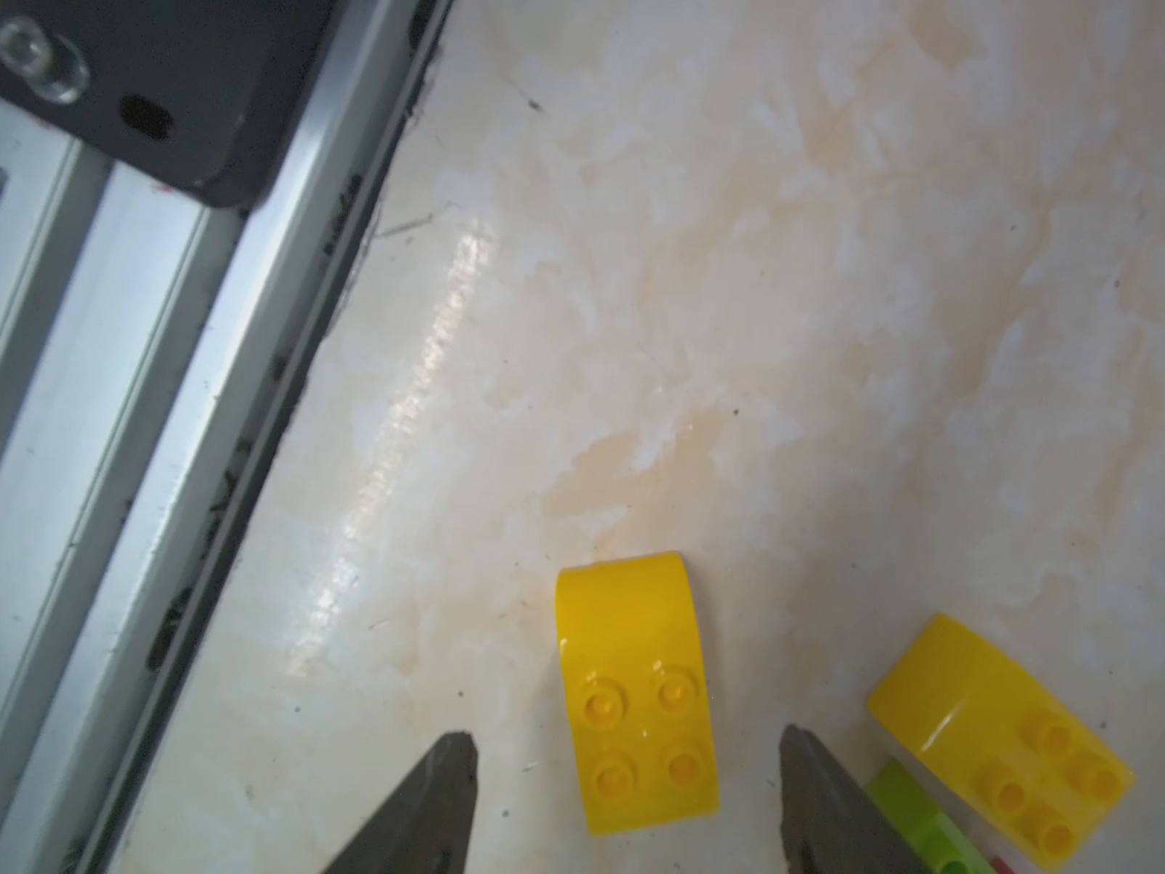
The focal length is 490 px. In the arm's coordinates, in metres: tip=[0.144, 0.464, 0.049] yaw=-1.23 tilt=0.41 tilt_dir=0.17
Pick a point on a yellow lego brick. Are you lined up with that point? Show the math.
Yellow lego brick: at (637, 696)
Where the gripper would land: (630, 714)
Offset right in the picture ≈ 0.001 m
Offset up in the picture ≈ 0.004 m
Picture right, in the arm's axes = (cos(yaw), sin(yaw)) = (cos(-1.23), sin(-1.23)) = (0.334, -0.942)
Picture up, in the arm's axes = (-sin(yaw), cos(yaw)) = (0.942, 0.334)
Move = offset right × picture right + offset up × picture up = 0.001 × (0.334, -0.942) + 0.004 × (0.942, 0.334) = (0.004, 0.000) m
Target = tip + move = (0.144, 0.464) + (0.004, 0.000) = (0.148, 0.464) m
Length of the move = √(0.004² + 0.000²) = 0.004 m
Lined up (within 0.02 m)? 0.004 < 0.02, so yes
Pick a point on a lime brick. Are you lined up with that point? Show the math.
Lime brick: at (917, 818)
Where the gripper would land: (630, 714)
Offset right in the picture ≈ 0.072 m
Offset up in the picture ≈ -0.032 m
Picture right, in the arm's axes = (cos(yaw), sin(yaw)) = (cos(-1.23), sin(-1.23)) = (0.334, -0.942)
Picture up, in the arm's axes = (-sin(yaw), cos(yaw)) = (0.942, 0.334)
Move = offset right × picture right + offset up × picture up = 0.072 × (0.334, -0.942) + (-0.032) × (0.942, 0.334) = (-0.006, -0.079) m
Target = tip + move = (0.144, 0.464) + (-0.006, -0.079) = (0.138, 0.385) m
Length of the move = √((-0.006)² + (-0.079)²) = 0.079 m
Lined up (within 0.02 m)? 0.079 ≥ 0.02, so no
